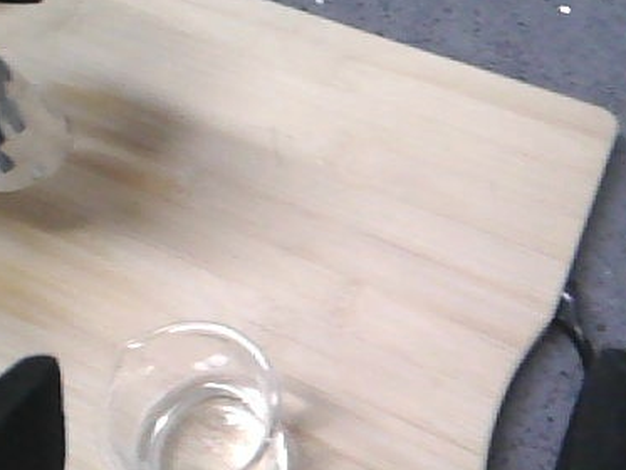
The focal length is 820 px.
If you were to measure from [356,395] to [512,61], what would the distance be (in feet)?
0.594

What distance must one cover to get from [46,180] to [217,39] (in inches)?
3.85

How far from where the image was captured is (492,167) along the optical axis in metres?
0.325

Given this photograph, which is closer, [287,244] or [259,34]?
[287,244]

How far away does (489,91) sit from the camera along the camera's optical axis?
0.344 meters

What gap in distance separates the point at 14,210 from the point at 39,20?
0.325 ft

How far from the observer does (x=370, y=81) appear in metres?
0.351

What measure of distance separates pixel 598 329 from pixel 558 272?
0.092 ft

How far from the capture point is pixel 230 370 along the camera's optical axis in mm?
289

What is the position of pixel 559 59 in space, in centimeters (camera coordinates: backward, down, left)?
(-37.4, -8.1, -11.4)

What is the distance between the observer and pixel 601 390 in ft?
0.367

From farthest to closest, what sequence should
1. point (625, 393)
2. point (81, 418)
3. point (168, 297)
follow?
point (168, 297), point (81, 418), point (625, 393)

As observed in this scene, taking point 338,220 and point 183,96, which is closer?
point 338,220

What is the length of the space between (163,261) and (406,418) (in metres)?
0.108

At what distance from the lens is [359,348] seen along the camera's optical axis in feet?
0.953

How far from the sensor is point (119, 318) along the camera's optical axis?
0.303m

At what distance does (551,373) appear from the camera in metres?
0.300

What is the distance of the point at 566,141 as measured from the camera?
329 millimetres

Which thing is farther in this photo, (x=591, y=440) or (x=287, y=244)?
(x=287, y=244)

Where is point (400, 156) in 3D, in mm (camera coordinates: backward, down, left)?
(-330, -32, -35)

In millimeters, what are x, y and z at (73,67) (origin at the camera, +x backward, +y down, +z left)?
(-362, -74, 106)

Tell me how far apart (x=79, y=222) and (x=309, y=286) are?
9.5 cm

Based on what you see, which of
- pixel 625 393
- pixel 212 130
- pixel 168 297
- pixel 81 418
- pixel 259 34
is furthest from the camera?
pixel 259 34
